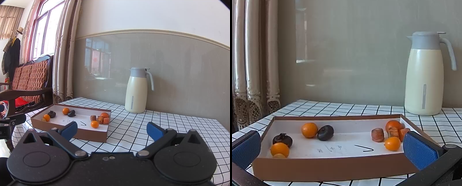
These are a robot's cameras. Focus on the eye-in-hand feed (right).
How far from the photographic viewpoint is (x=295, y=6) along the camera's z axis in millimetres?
875

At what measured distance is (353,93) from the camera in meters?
0.883

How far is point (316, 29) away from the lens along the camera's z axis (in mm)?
873

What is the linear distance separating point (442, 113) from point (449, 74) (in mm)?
164

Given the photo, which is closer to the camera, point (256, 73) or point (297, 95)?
point (256, 73)

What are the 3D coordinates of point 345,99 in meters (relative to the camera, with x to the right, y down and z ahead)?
(-0.006, 0.028, 0.896)

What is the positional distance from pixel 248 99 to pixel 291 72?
0.730 ft

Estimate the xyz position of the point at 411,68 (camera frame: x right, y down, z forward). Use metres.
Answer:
(0.217, -0.082, 0.709)

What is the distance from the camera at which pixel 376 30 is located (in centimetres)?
81.9

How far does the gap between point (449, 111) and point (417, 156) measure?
697 millimetres

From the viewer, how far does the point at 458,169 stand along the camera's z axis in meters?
0.084

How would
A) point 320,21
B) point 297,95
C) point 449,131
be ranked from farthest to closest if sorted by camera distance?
point 297,95 → point 320,21 → point 449,131

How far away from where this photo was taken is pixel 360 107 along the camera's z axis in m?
0.804

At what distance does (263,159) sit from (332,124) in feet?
0.823

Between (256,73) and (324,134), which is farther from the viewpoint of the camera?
(256,73)

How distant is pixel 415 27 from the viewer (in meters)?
0.781

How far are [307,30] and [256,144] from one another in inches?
32.38

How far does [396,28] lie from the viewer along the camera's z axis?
0.799m

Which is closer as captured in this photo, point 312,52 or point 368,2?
point 368,2

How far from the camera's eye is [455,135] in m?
0.530

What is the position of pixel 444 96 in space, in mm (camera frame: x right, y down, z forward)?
(384, 19, 799)

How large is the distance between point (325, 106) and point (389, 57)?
0.313 meters

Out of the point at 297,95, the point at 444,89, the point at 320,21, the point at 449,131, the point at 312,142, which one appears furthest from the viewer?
the point at 297,95
